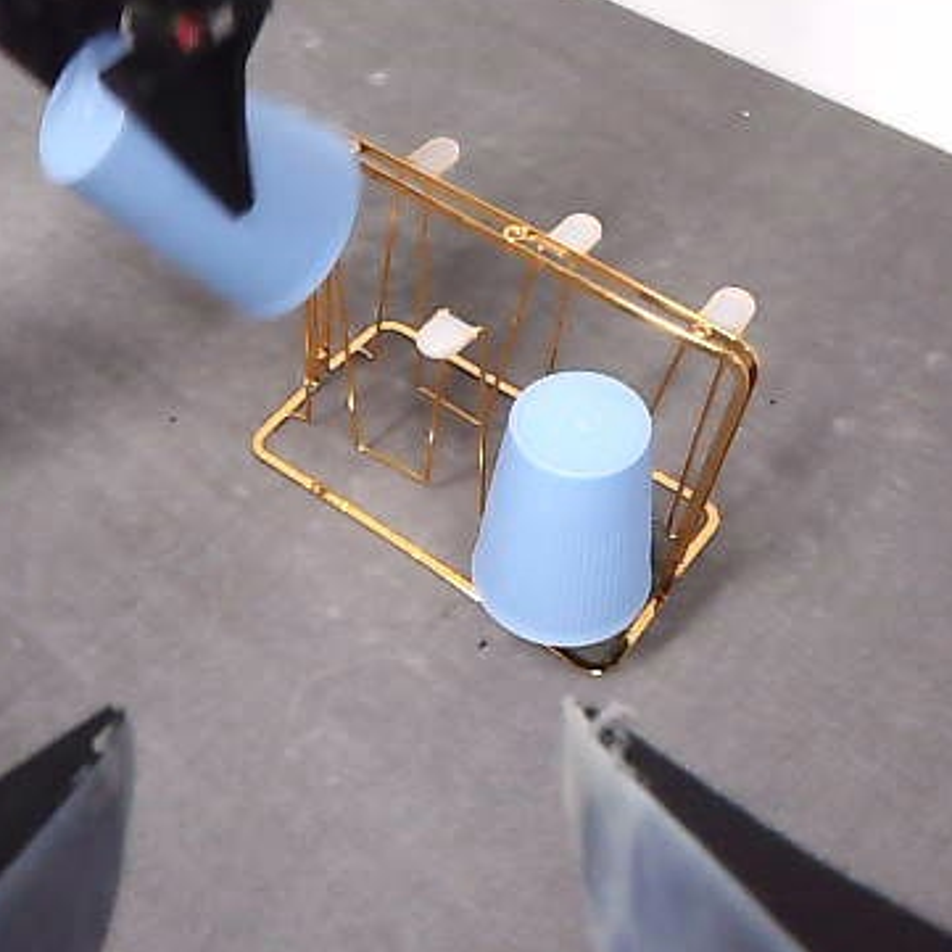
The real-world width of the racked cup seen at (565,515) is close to 67 millimeters.
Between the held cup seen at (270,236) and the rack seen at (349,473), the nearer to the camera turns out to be the held cup.
